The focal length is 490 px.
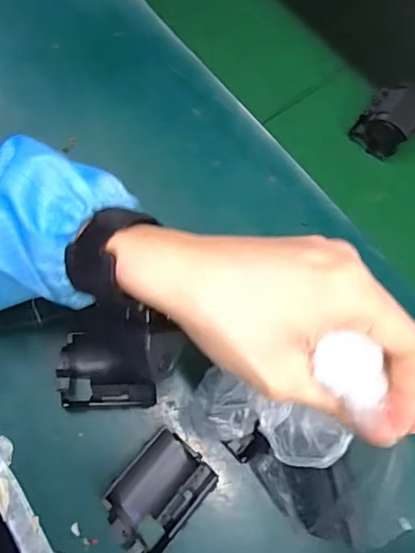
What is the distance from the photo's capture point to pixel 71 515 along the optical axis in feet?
1.207

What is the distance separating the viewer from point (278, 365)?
235 mm

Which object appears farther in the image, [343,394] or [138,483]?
[138,483]

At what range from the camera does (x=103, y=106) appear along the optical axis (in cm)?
46.7

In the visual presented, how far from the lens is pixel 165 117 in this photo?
461 mm

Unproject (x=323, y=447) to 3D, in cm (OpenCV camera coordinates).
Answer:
(5.6, 8.3, 27.2)

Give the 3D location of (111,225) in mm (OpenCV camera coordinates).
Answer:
(-53, -29, 262)

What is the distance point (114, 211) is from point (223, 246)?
0.212ft

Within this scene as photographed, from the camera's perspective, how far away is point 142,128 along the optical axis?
18.28 inches

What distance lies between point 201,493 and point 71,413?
11.0 centimetres

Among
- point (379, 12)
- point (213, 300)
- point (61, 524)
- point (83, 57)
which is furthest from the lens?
point (379, 12)

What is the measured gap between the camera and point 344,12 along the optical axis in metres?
0.609

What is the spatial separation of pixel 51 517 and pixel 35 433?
55mm

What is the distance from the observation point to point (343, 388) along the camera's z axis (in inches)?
9.38

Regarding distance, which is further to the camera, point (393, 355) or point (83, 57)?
point (83, 57)

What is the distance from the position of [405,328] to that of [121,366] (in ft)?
0.718

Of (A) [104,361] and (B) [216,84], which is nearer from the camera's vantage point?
(A) [104,361]

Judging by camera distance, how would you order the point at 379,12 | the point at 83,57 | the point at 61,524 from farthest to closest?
the point at 379,12 > the point at 83,57 > the point at 61,524

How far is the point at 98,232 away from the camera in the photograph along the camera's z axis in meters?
0.260

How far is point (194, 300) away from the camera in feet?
0.775

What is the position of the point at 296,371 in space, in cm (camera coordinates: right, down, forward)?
(3.8, 4.0, 23.6)

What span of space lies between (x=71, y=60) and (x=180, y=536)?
1.409 feet

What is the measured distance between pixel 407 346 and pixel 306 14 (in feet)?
1.863
